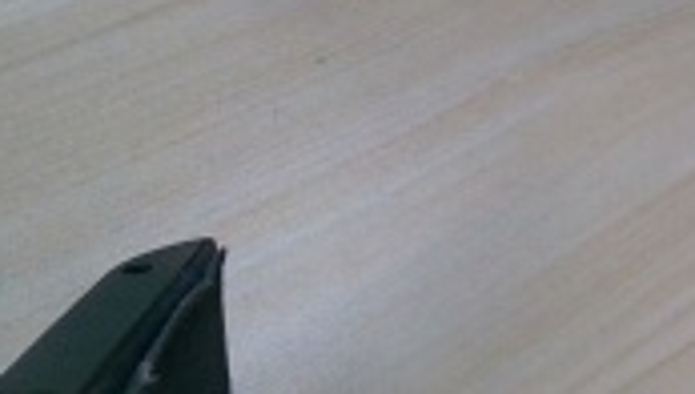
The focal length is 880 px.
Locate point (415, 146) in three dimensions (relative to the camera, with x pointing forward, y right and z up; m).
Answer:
(0.170, 0.014, 0.010)

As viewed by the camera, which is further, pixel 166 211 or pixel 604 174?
pixel 604 174

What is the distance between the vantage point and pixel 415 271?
15.7cm

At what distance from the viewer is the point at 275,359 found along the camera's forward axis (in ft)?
0.47

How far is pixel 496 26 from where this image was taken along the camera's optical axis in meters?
0.19

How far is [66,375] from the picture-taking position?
71 mm

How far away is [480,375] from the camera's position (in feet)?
0.49

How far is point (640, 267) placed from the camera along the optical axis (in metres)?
0.17

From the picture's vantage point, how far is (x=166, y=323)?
0.08 m

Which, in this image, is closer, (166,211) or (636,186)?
(166,211)

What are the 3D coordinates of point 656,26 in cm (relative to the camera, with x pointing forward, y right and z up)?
(20.2, 7.4, 4.0)

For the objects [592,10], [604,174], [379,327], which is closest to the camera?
[379,327]

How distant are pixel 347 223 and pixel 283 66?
36 mm

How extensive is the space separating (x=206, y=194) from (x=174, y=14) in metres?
0.04

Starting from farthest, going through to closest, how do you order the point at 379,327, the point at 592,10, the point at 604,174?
the point at 592,10 > the point at 604,174 > the point at 379,327

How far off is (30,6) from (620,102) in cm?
12.0

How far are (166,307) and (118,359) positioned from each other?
10mm

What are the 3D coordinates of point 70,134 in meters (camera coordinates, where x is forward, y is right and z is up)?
(0.157, -0.047, 0.011)

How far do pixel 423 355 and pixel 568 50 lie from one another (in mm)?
82

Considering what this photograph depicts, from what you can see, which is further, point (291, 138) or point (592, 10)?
point (592, 10)

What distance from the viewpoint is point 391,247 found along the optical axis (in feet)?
0.52

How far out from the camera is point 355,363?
0.478ft

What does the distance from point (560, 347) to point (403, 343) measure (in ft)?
0.10
